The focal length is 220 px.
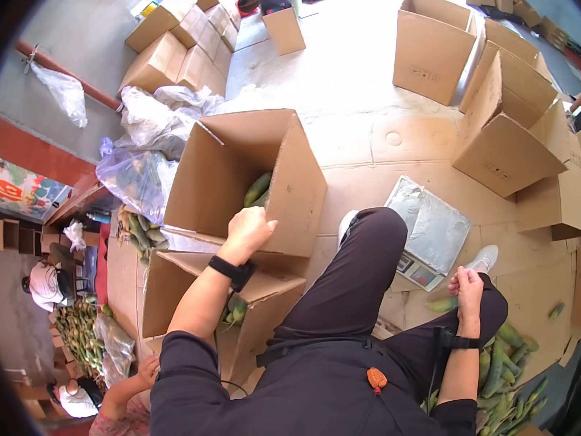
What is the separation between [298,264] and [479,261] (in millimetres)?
725

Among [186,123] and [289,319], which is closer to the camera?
[289,319]

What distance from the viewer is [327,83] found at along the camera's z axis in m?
1.056

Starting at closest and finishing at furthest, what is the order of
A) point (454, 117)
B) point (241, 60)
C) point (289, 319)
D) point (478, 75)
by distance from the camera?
point (289, 319)
point (478, 75)
point (454, 117)
point (241, 60)

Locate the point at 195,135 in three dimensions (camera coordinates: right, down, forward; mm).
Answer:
(-281, -237, 583)

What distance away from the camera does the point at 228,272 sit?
0.346m

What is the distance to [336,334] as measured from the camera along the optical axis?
39.6 centimetres

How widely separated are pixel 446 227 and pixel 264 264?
26.81 inches

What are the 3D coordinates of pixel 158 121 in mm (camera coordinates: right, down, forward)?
(-588, -421, 795)

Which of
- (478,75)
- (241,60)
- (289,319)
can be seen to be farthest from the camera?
(241,60)

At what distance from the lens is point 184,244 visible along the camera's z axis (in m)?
0.841

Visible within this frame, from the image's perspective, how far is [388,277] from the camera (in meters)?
0.419

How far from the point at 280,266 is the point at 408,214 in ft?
1.702

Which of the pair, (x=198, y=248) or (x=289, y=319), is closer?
(x=289, y=319)

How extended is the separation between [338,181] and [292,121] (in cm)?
49.6

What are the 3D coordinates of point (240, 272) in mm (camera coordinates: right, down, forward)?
(-85, 91, 361)

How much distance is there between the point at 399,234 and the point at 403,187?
40.7 cm

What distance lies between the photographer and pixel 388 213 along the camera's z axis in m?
0.413

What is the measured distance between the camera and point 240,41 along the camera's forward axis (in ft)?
4.624

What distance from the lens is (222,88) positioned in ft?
4.094

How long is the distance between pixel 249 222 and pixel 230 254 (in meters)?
0.070

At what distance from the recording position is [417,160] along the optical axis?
837 millimetres

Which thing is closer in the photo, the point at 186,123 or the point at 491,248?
the point at 491,248
